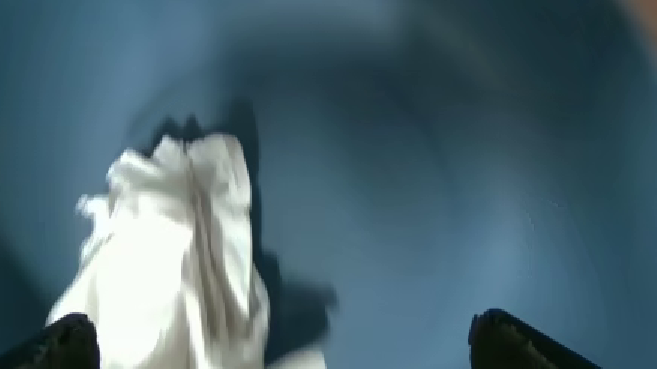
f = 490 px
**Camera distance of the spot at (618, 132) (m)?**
0.134 m

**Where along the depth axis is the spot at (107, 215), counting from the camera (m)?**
0.134 m

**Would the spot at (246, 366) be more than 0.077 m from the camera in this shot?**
yes

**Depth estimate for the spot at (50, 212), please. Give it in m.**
0.142 m

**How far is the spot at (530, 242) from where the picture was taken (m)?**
0.160 m

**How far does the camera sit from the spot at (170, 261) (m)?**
0.127 m

